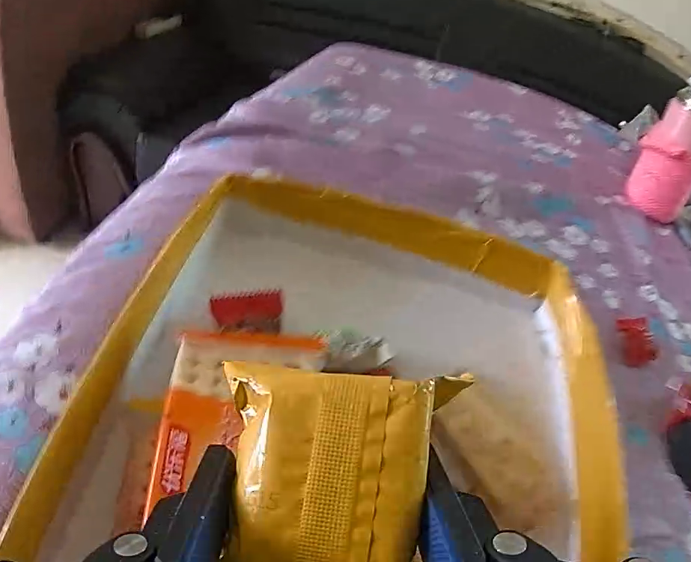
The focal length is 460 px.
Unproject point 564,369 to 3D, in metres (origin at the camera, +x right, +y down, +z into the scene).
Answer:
(0.130, 0.049, 0.247)

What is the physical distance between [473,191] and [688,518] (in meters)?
0.29

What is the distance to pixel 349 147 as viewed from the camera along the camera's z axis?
38.1 cm

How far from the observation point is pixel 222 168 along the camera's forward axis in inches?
12.75

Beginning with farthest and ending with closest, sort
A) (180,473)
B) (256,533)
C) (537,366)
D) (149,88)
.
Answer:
(149,88) > (537,366) > (180,473) > (256,533)

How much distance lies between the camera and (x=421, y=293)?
281 millimetres

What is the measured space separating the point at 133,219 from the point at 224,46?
138.5 cm

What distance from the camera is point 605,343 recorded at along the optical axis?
293 millimetres

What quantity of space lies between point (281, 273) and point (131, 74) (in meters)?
1.15

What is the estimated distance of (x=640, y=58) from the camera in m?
1.24

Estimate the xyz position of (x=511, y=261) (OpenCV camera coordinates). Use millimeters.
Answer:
(105, -14, 281)

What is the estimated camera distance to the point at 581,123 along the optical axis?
61.2 centimetres

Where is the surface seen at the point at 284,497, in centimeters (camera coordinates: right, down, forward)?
(-1.3, 4.6, 9.0)

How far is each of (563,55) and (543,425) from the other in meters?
1.48

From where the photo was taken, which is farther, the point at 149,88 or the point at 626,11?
the point at 626,11

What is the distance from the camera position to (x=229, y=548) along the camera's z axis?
0.09m

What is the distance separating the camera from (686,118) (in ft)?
1.27

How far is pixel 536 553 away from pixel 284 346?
137 mm

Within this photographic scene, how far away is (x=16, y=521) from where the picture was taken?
10.9 cm

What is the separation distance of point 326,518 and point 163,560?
36 millimetres

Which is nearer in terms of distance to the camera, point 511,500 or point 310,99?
point 511,500

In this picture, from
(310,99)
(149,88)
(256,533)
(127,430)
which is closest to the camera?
(256,533)

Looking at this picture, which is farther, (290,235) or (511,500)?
(290,235)
